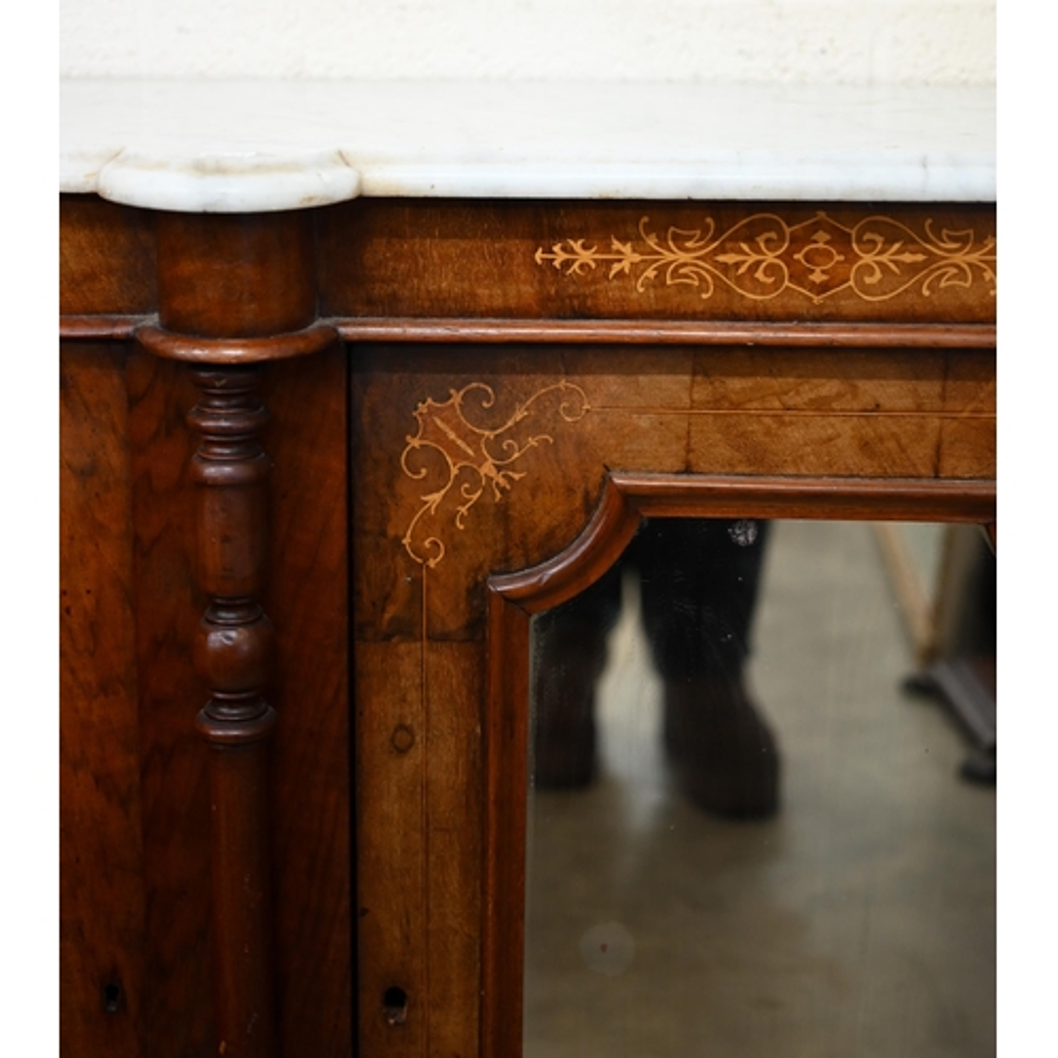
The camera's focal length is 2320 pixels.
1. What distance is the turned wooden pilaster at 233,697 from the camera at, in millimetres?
About 1224 mm from the camera.
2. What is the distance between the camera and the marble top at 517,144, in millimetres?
That's 1190 mm.
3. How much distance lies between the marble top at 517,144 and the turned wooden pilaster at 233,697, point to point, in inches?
I'd say 13 in.
